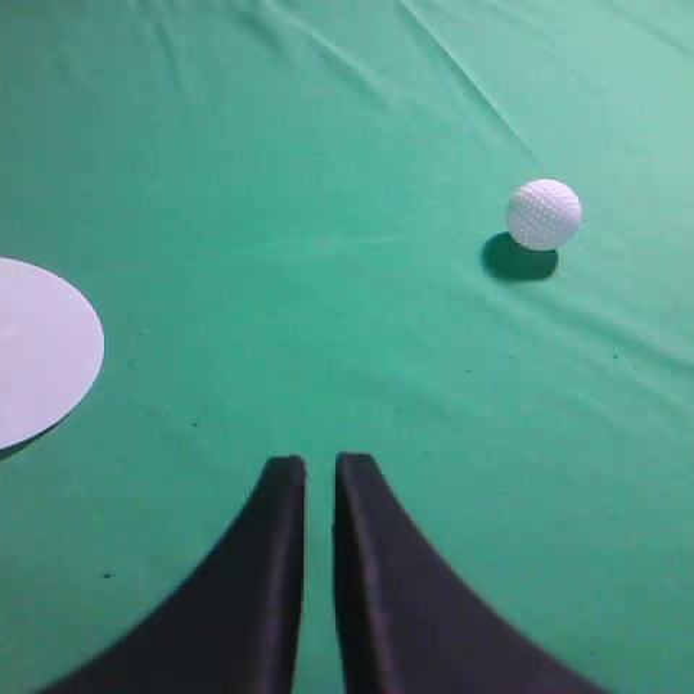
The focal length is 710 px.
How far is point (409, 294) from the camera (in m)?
0.377
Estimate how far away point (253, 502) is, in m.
0.099
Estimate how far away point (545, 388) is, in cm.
33.8
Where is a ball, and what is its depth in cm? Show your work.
Location: (545, 208)
Edge pixels: (544, 180), (544, 250)
Span in pixels = 250 − 180 = 70 px
Real span ≈ 3.8 cm
Distance from the camera = focal length × real span ÷ span in pixels = 710 × 3.8 ÷ 70 = 38.5 cm
